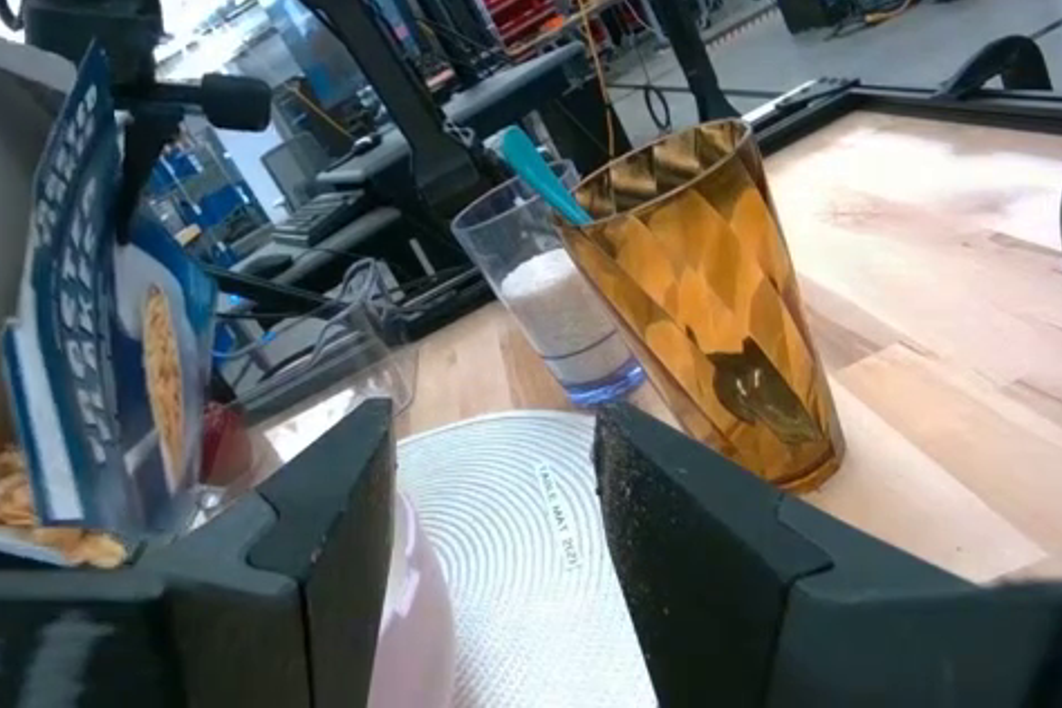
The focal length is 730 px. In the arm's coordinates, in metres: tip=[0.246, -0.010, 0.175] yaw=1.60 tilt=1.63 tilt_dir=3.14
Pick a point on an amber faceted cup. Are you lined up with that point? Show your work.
Amber faceted cup: at (722, 305)
Spot straight below the gripper: below the picture
Error right in the picture ≈ 0.075 m
Error up in the picture ≈ 0.181 m
Picture right, in the arm's axes = (cos(yaw), sin(yaw)) = (cos(1.60), sin(1.60)) = (-0.029, 1.000)
Picture up, in the arm's axes = (-sin(yaw), cos(yaw)) = (-1.000, -0.029)
Move = error right × picture right + error up × picture up = 0.075 × (-0.029, 1.000) + 0.181 × (-1.000, -0.029) = (-0.183, 0.070) m
Target = tip + move = (0.246, -0.010) + (-0.183, 0.070) = (0.063, 0.060) m
Length of the move = √((-0.183)² + 0.070²) = 0.196 m
Lined up (within 0.02 m)? 0.196 ≥ 0.02, so no
